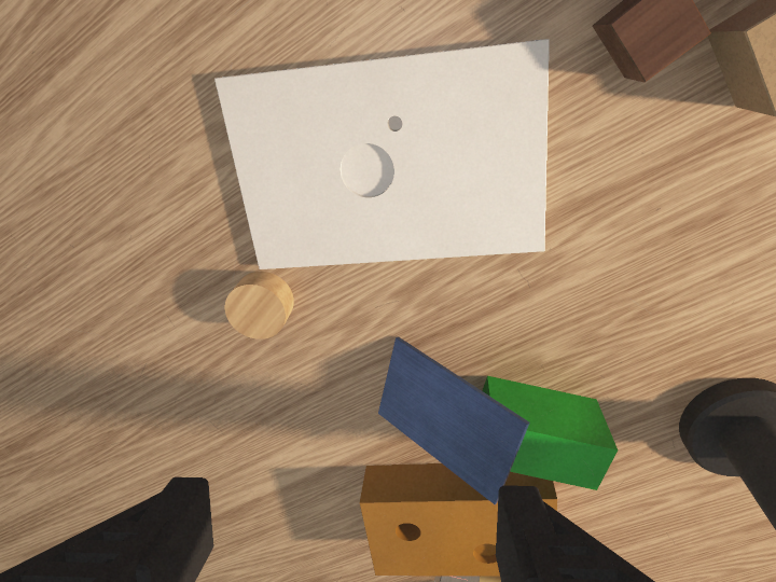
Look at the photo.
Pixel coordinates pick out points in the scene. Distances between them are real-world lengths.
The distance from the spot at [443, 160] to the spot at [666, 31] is 14.5 cm.
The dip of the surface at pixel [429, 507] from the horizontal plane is 2°.
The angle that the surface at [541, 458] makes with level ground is 0°.
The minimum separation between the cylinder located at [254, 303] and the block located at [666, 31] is 28.0 cm.
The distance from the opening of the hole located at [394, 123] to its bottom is 0.6 cm.
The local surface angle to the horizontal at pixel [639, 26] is 0°.
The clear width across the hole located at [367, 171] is 3.8 cm.
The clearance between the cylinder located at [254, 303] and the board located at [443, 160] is 0.6 cm.
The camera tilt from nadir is 27°.
